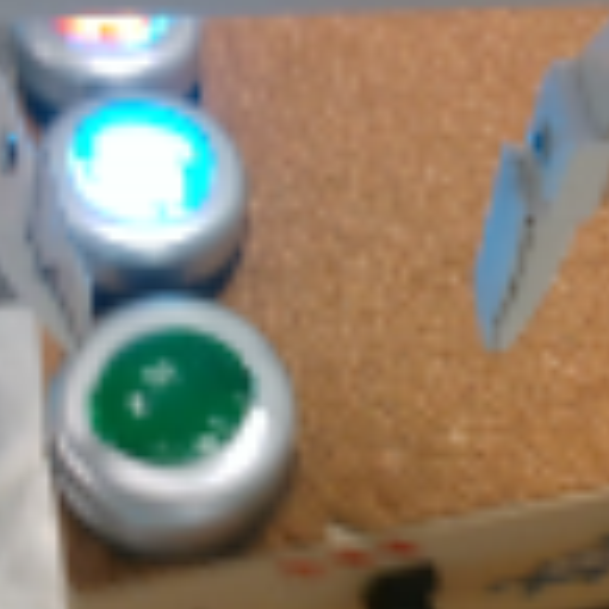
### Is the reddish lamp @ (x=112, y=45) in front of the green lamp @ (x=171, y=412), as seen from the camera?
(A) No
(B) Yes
A

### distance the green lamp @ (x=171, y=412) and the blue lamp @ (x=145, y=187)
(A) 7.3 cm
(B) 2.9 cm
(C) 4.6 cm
A

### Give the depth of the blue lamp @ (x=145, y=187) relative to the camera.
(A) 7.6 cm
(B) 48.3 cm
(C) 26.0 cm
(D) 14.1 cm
C

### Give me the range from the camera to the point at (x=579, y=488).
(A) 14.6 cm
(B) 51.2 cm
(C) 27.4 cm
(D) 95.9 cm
C

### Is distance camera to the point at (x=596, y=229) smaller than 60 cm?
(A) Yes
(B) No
A

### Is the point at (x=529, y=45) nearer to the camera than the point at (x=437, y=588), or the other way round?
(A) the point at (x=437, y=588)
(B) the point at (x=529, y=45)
A

